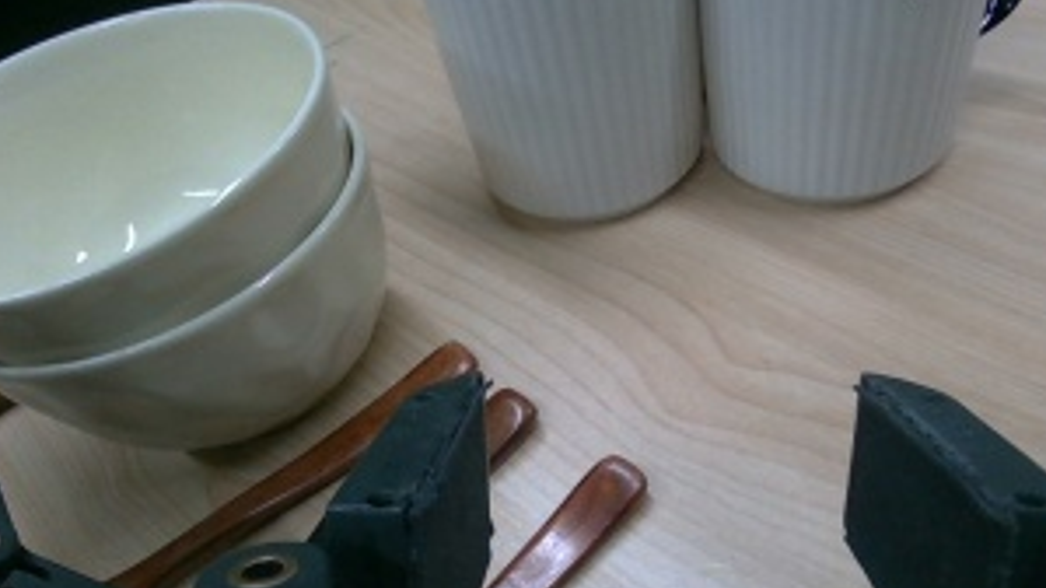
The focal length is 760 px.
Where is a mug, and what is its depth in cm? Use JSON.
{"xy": [564, 36], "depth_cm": 21.3}
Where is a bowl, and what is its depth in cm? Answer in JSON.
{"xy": [194, 390], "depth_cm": 18.4}
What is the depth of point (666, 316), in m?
0.237
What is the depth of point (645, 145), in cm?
24.8
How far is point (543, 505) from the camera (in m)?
0.200
